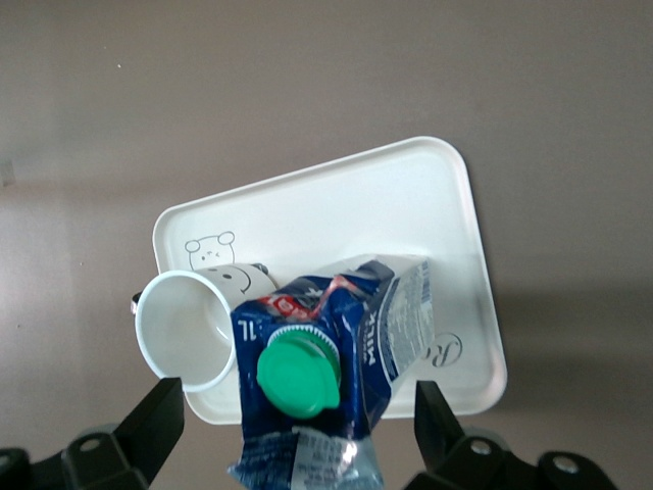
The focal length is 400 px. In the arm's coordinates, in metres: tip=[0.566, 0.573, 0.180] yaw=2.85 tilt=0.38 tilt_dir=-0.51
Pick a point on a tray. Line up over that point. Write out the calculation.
Tray: at (398, 198)
Spot straight below the gripper: (303, 390)
Error right in the image ≈ 0.007 m
Error up in the image ≈ 0.092 m
Image right, in the arm's axes = (cos(yaw), sin(yaw)) = (cos(2.85), sin(2.85)) = (-0.958, 0.287)
Image up, in the arm's axes = (-sin(yaw), cos(yaw)) = (-0.287, -0.958)
Move = error right × image right + error up × image up = 0.007 × (-0.958, 0.287) + 0.092 × (-0.287, -0.958) = (-0.033, -0.086) m
Target = tip + move = (0.566, 0.573) + (-0.033, -0.086) = (0.533, 0.487) m
Distance to move = √((-0.033)² + (-0.086)²) = 0.092 m
Lined up before the move (within 0.02 m)? 0.092 ≥ 0.02, so no
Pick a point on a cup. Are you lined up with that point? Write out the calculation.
Cup: at (185, 332)
Spot straight below the gripper: (303, 390)
Error right in the image ≈ -0.182 m
Error up in the image ≈ -0.024 m (measured in the arm's xy plane; from this camera angle, the point appears above the landing spot)
Image right, in the arm's axes = (cos(yaw), sin(yaw)) = (cos(2.85), sin(2.85)) = (-0.958, 0.287)
Image up, in the arm's axes = (-sin(yaw), cos(yaw)) = (-0.287, -0.958)
Move = error right × image right + error up × image up = -0.182 × (-0.958, 0.287) + (-0.024) × (-0.287, -0.958) = (0.181, -0.029) m
Target = tip + move = (0.566, 0.573) + (0.181, -0.029) = (0.747, 0.544) m
Distance to move = √(0.181² + (-0.029)²) = 0.183 m
Lined up (within 0.02 m)? 0.183 ≥ 0.02, so no
